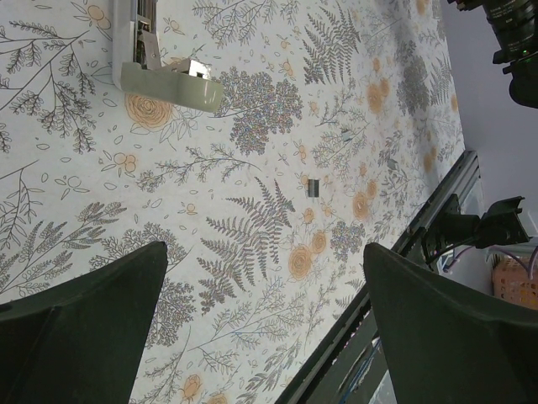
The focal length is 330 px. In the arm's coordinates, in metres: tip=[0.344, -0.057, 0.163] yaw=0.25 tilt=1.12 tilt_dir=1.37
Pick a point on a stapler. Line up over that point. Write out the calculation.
Stapler: at (181, 83)
Spot straight below the gripper: (137, 239)
Error right in the image ≈ -0.022 m (measured parallel to the ground, though from here the point appears right of the landing spot)
Error up in the image ≈ 0.083 m
Image right, in the arm's axes = (cos(yaw), sin(yaw)) = (cos(0.25), sin(0.25)) = (0.969, 0.247)
Image up, in the arm's axes = (-sin(yaw), cos(yaw)) = (-0.247, 0.969)
Move = error right × image right + error up × image up = -0.022 × (0.969, 0.247) + 0.083 × (-0.247, 0.969) = (-0.042, 0.075) m
Goal = tip + move = (0.344, -0.057) + (-0.042, 0.075) = (0.302, 0.018) m
Length of the move = √((-0.042)² + 0.075²) = 0.086 m
Lined up to begin with (within 0.02 m)? 0.086 ≥ 0.02, so no
